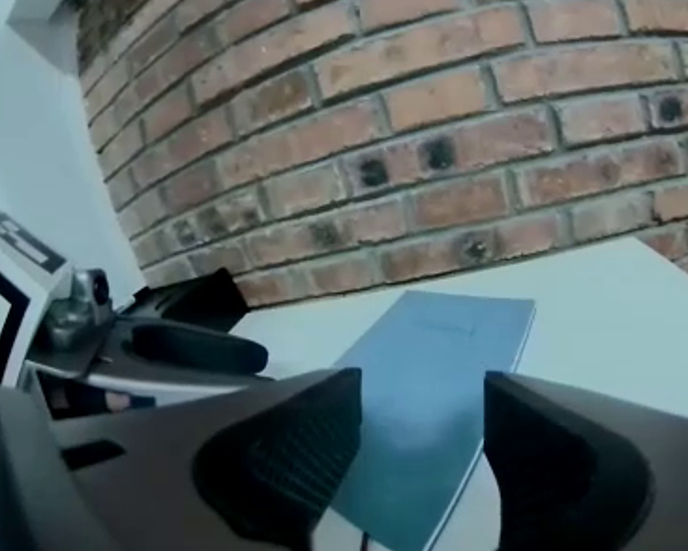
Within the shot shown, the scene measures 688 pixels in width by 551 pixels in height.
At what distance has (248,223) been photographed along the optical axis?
397mm

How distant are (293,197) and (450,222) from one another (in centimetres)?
19.7

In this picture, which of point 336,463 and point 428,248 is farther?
point 428,248

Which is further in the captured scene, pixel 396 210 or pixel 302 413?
pixel 396 210

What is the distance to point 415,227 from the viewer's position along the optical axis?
1.054 feet

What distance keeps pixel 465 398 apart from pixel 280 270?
1.005 feet

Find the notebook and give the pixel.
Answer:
(435, 394)

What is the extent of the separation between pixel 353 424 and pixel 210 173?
38.9 centimetres

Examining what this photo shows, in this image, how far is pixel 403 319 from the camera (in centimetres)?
29.0

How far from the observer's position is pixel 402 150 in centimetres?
28.6

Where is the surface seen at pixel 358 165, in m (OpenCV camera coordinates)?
(0.014, -0.125, 0.310)

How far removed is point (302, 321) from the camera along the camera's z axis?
1.234ft

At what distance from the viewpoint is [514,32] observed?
0.187 m

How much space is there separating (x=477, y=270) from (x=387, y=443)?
22.9cm

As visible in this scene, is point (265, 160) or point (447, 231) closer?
point (447, 231)

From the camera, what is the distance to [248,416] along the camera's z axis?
0.064 m

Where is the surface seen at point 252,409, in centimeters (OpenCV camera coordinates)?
(-2.3, 3.2, 6.8)

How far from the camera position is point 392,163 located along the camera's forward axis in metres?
0.296
